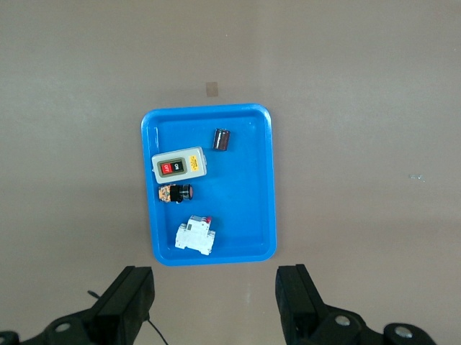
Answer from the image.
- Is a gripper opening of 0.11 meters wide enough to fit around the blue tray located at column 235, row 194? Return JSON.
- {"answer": false}
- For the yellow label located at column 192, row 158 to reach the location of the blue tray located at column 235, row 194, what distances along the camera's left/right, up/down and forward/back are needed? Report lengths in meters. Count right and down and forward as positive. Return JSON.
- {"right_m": 0.09, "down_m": 0.07, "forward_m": 0.06}
